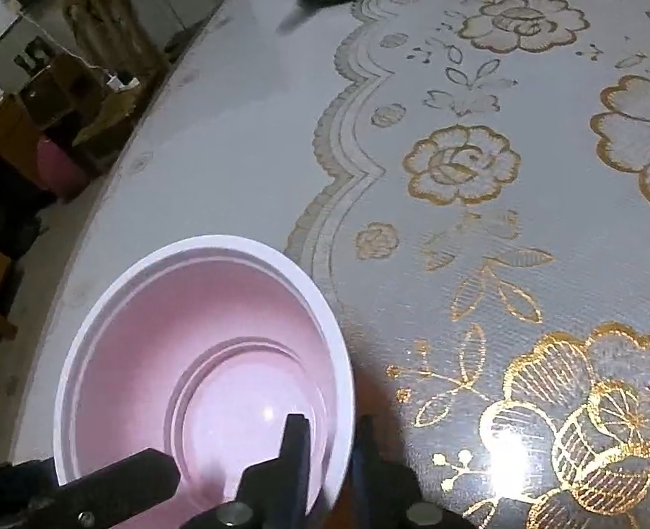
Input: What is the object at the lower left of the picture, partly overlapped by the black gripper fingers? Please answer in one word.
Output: Bowl
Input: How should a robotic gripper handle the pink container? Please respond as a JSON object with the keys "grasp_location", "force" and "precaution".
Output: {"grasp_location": "rim", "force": "gentle", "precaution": "keep the container upright while lifting"}
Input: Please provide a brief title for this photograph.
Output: Pink Container on a Floral Tablecloth
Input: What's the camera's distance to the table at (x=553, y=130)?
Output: 0.188 meters
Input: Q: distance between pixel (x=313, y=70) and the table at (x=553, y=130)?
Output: 0.181 meters
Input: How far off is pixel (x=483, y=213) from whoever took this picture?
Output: 0.179 meters
